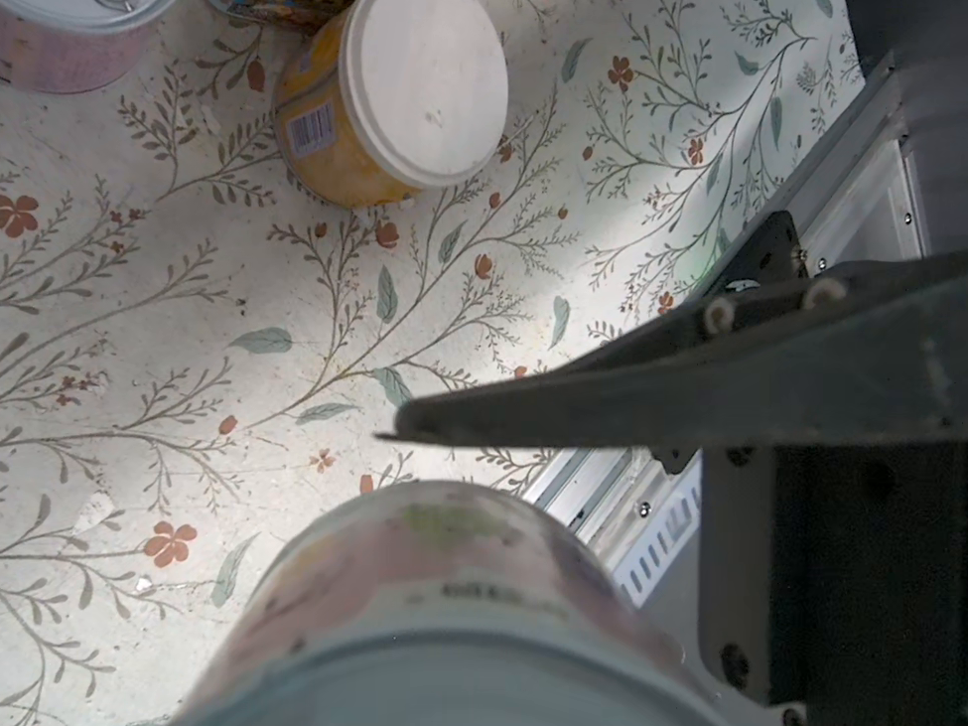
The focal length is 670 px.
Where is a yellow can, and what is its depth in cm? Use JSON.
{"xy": [392, 92], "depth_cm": 21.9}
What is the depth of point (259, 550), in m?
0.285
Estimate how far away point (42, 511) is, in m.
0.238
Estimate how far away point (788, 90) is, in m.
0.475
